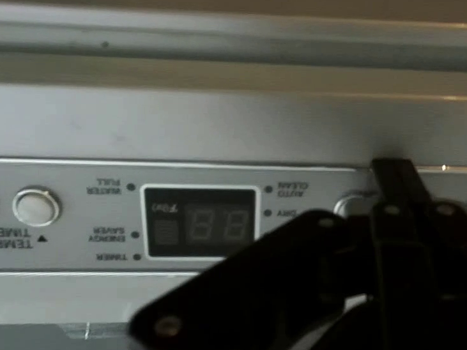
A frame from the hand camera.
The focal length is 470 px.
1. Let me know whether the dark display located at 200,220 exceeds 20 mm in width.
Yes.
